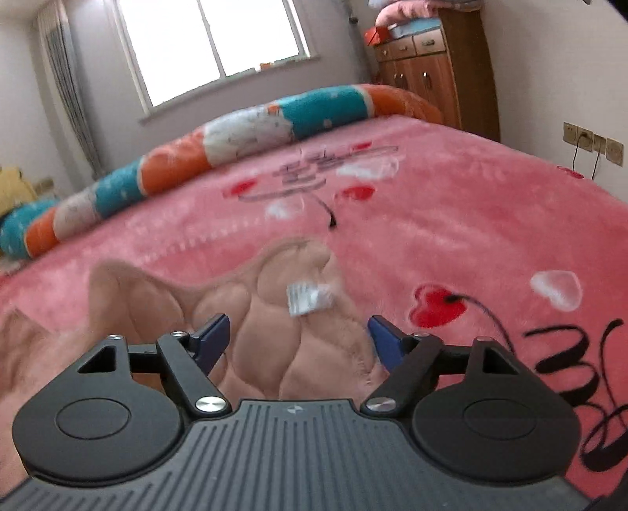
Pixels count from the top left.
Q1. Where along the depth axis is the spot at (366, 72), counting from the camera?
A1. 1888 mm.

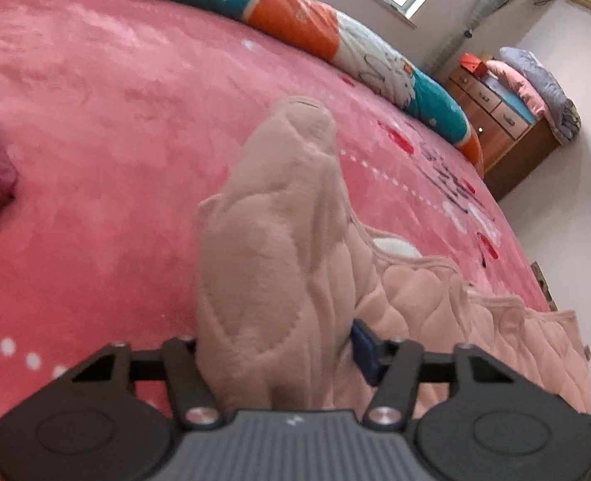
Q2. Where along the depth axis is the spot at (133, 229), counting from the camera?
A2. 177 mm.

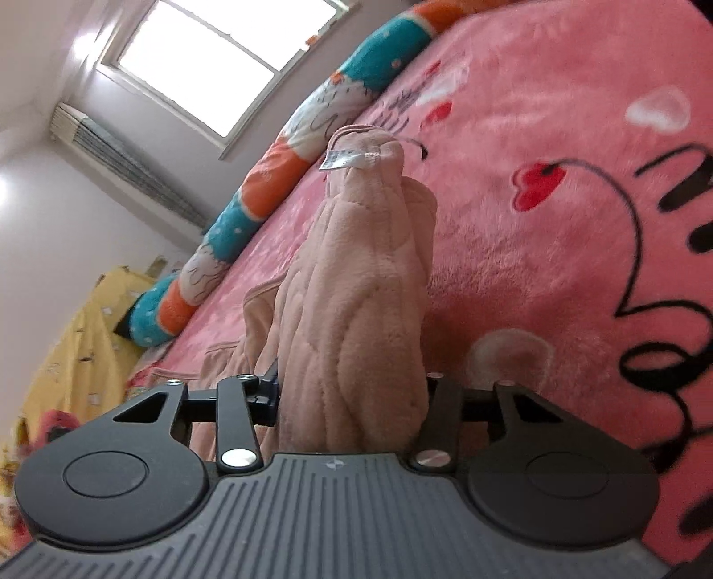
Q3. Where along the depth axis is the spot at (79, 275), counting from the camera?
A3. 1565 mm.

